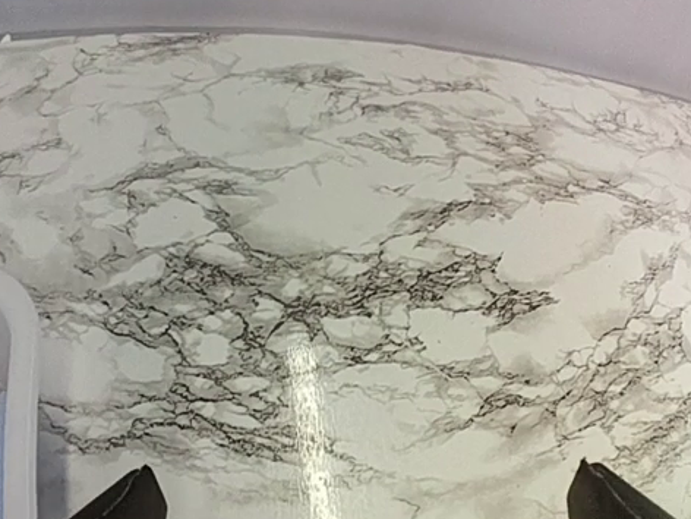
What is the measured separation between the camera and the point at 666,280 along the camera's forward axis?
0.40 meters

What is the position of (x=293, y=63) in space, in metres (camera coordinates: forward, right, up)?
(0.453, -0.051, 0.189)

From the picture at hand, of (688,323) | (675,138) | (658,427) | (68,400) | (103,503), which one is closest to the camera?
(103,503)

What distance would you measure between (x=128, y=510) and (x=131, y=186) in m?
0.30

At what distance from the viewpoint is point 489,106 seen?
478mm

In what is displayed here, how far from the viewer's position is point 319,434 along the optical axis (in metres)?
0.27

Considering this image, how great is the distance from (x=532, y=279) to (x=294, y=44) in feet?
1.06

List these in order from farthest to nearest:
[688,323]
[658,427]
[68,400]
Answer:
[688,323]
[658,427]
[68,400]

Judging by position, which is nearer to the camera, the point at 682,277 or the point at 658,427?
the point at 658,427

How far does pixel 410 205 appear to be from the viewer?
382 millimetres

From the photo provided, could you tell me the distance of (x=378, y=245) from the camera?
0.35 meters

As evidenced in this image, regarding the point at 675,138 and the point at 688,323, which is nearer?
the point at 688,323

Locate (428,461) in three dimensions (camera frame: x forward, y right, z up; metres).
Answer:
(0.276, 0.049, -0.120)

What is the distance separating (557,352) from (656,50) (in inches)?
20.70

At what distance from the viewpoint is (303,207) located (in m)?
0.36

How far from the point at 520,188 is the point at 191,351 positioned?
307mm

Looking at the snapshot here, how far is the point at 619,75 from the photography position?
605mm

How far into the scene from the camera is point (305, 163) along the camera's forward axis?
0.38 meters

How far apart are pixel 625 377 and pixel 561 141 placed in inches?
10.19

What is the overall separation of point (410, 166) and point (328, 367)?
191mm

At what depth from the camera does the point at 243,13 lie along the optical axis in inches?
18.82

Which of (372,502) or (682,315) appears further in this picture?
(682,315)

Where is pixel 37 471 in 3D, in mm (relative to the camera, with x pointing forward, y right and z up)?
(225, -175, -120)
